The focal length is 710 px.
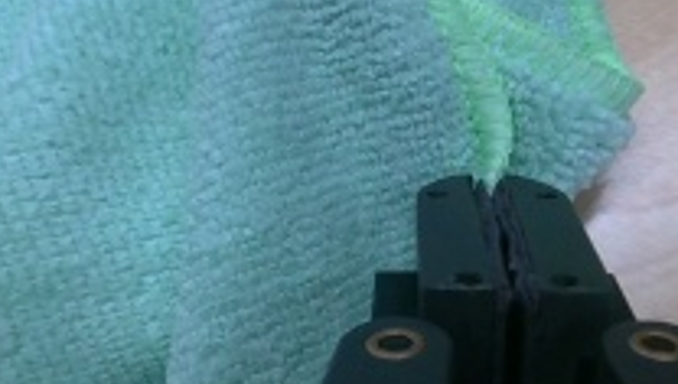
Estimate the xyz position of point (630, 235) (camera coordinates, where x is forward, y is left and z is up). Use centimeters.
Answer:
(11.8, -5.1, -0.8)

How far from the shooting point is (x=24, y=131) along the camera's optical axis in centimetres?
11.0

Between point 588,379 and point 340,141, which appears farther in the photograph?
point 340,141

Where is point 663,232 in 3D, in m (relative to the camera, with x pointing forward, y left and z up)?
(0.117, -0.057, -0.007)

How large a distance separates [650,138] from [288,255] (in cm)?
7.1

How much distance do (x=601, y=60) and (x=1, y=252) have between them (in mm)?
99

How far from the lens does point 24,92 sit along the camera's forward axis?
0.369 ft

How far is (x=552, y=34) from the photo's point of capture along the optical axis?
4.87 inches

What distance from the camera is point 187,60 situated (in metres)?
0.12

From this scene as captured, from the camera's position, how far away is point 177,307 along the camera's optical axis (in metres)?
0.10

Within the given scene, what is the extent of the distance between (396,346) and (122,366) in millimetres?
47

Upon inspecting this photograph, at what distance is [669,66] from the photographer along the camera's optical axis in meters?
0.13

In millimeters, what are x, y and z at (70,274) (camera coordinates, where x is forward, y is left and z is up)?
(105, 37, -12)

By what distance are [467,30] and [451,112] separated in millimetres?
14

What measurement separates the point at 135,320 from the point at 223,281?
1.5cm

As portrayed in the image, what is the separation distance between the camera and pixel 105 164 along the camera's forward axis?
0.365 feet

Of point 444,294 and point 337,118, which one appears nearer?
point 444,294

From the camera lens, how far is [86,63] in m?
0.11

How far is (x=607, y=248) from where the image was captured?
117 millimetres

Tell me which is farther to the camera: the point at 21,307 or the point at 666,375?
the point at 21,307

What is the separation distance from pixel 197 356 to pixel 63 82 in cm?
4.6
